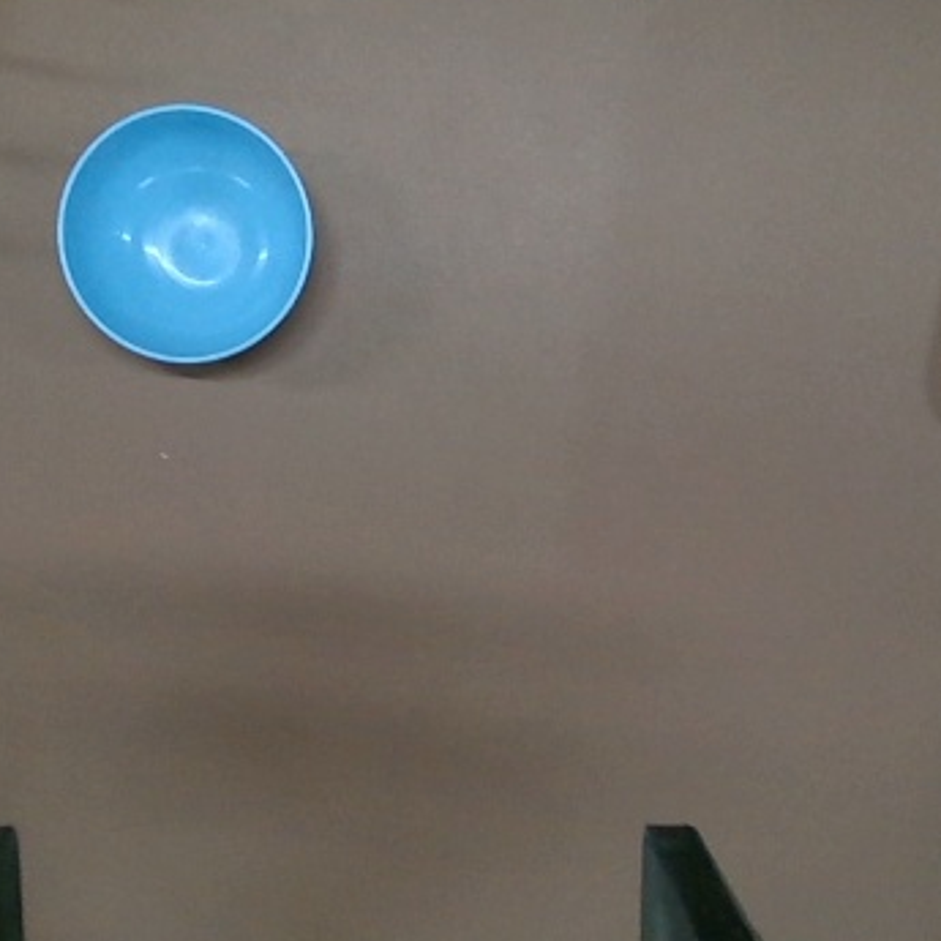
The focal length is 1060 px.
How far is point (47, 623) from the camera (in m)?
0.626
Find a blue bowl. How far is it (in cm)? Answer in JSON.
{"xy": [184, 208], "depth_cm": 58.7}
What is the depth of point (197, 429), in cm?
61.5
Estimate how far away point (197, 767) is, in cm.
63.5
